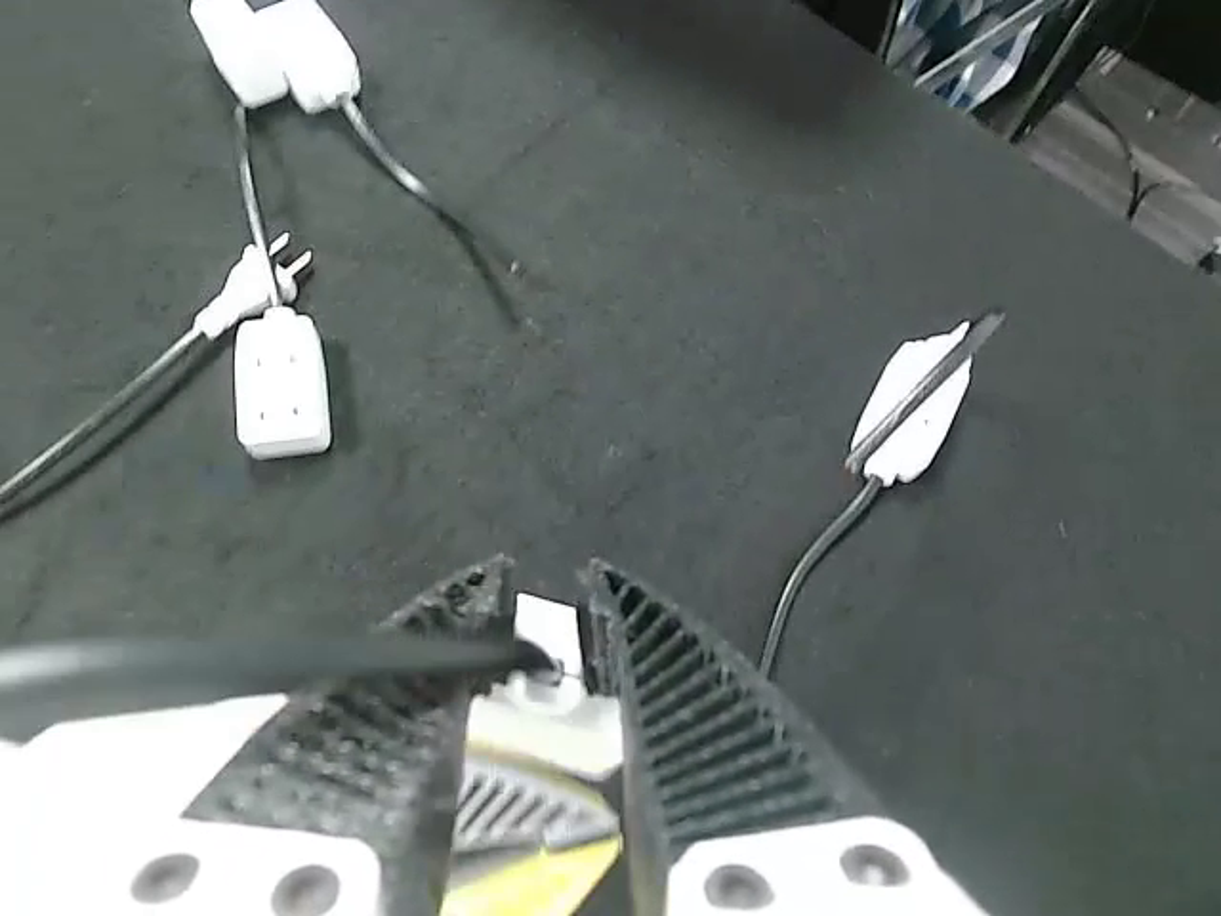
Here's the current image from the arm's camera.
is the white plug at column 281, row 401 over 6.9cm wide
Return a boolean.
Answer:
False
